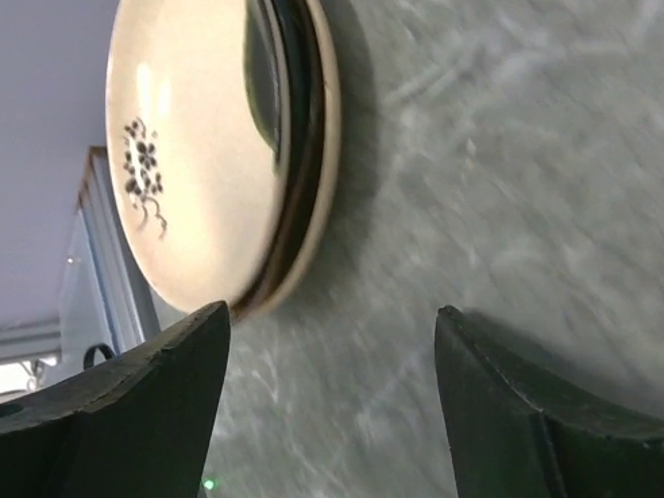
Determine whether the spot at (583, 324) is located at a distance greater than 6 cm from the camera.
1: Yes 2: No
1
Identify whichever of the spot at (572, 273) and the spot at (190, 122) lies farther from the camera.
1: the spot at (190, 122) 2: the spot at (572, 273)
1
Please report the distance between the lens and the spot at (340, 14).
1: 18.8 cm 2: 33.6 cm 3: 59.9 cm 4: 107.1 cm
1
